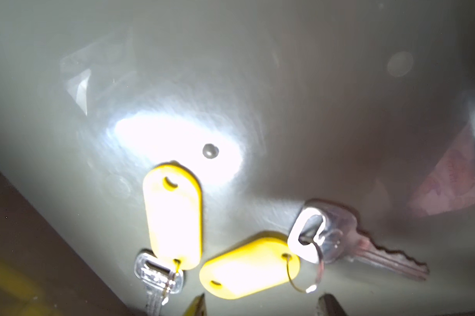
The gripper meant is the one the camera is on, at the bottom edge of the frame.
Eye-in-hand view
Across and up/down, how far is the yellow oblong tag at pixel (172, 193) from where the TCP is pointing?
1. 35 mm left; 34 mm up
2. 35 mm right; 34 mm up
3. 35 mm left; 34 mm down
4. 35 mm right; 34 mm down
1.
